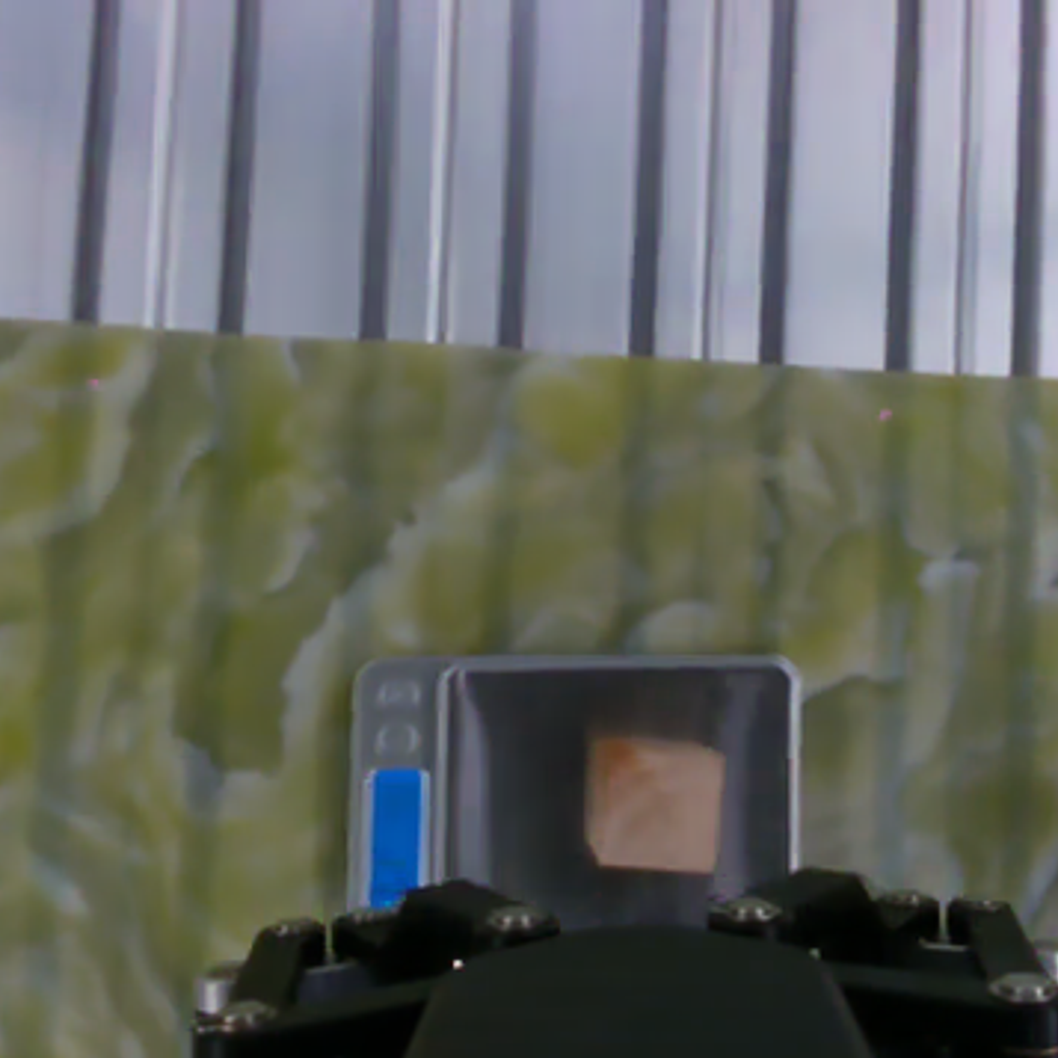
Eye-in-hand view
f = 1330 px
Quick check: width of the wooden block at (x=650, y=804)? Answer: approx. 3.5 cm
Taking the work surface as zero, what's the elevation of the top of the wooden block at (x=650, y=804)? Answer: approx. 4.6 cm
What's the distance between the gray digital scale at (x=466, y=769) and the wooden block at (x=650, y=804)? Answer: approx. 5.9 cm
